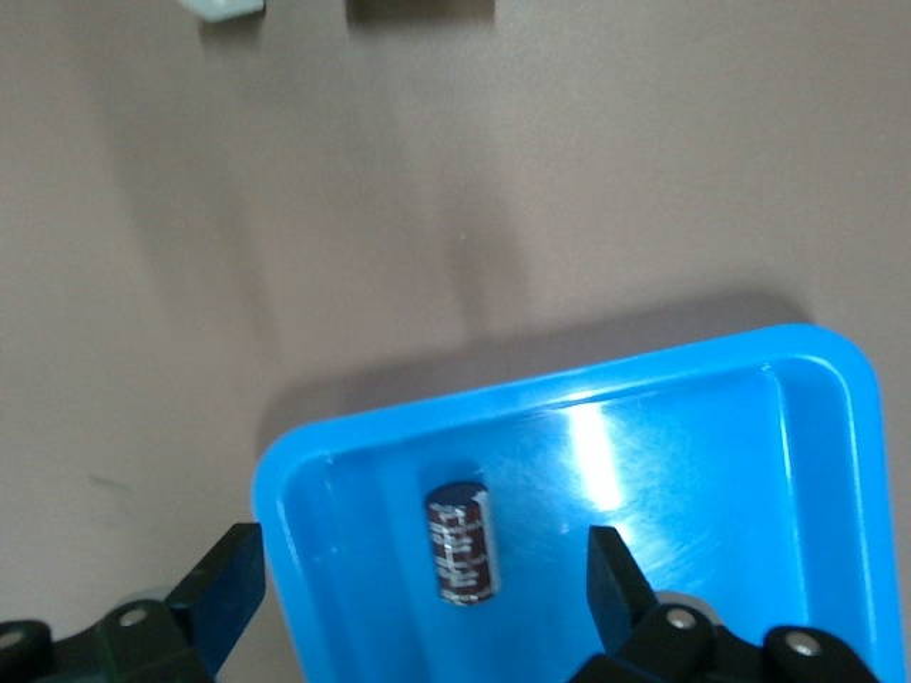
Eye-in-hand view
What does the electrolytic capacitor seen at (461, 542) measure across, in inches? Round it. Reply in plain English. About 1 inch.
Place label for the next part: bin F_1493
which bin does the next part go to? The next part goes to bin F_1493.
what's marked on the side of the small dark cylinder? rows of pale printed text
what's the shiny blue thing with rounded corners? It's a shallow blue plastic tray.
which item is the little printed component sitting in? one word Tray
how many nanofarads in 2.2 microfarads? 2.2 microfarads is 2200 nanofarads.
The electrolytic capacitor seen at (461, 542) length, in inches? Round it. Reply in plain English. It comes to about 2 inches.
